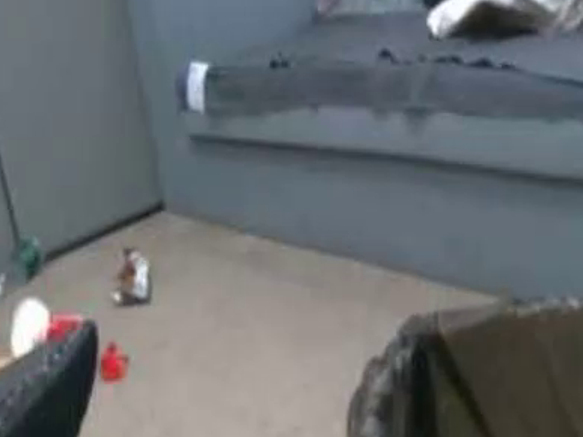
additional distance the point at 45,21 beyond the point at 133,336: 48 centimetres
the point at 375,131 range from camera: 136 centimetres
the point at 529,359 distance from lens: 57 centimetres
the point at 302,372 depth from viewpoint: 118 centimetres
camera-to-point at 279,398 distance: 113 centimetres
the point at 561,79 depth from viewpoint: 106 centimetres
